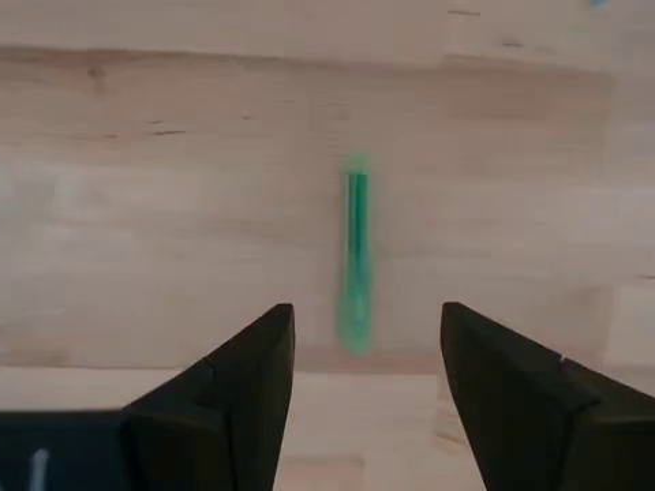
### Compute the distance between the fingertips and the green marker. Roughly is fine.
9 centimetres

